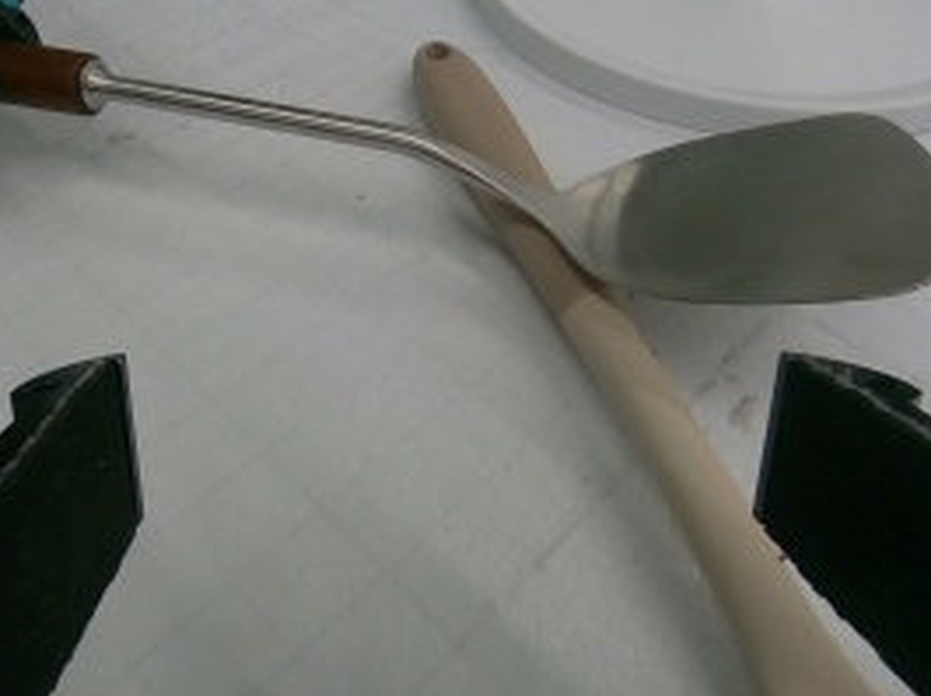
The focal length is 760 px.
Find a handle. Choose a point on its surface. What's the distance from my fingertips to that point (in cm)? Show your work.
Where the fingertips would meet: at (428, 406), depth ~ 11.2 cm
Handle: at (36, 71), depth ~ 20.6 cm
Ahead = object depth - fingertip depth = 20.6 - 11.2 = 9.4 cm
Right of the fingertips ~ -9.9 cm
Down from the fingertips ~ -8.6 cm
Straight-line distance = sqrt(ahead**2 + right**2 + down**2) = sqrt(9.4**2 + (-9.9)**2 + (-8.6)**2) = 16.1 cm
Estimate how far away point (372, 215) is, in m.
0.22
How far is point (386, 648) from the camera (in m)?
0.14
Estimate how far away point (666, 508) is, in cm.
16.2
